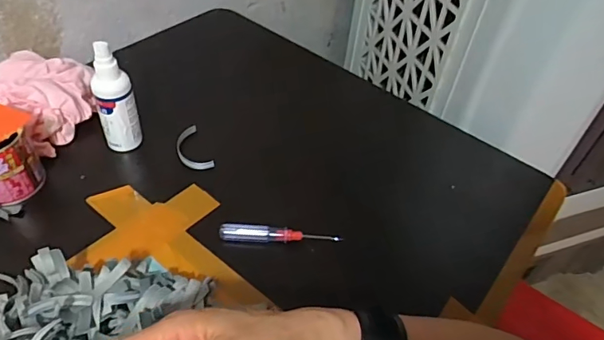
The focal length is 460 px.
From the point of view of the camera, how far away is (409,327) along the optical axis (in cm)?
35.1

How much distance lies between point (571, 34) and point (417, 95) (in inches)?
12.51

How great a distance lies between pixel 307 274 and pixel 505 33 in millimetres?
419

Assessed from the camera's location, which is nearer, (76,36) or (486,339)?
(486,339)

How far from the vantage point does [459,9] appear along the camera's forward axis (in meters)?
0.69

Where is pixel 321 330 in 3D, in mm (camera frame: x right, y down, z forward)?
(14, 114, 330)

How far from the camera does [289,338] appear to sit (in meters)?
0.31

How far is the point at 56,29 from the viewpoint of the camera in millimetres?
592

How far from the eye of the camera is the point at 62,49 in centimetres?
60.9

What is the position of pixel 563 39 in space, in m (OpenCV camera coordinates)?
(0.317, -0.158, 0.563)

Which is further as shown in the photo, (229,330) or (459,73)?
(459,73)

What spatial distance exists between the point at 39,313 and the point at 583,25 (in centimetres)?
63.0

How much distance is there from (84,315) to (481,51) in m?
0.60

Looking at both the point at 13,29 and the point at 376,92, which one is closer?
the point at 13,29

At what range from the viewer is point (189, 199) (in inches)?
19.54

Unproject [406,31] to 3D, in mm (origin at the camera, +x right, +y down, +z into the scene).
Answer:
(189, -249, 837)

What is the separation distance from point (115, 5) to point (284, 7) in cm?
38.4

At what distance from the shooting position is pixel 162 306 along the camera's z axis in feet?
1.29

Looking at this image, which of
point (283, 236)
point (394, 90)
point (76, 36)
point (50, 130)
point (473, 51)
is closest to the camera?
point (283, 236)

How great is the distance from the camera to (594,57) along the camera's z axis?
0.53m

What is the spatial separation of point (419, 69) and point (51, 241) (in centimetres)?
63.4

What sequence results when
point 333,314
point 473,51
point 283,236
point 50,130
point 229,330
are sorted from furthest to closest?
point 473,51, point 50,130, point 283,236, point 333,314, point 229,330

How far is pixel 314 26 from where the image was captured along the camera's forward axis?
3.621 feet
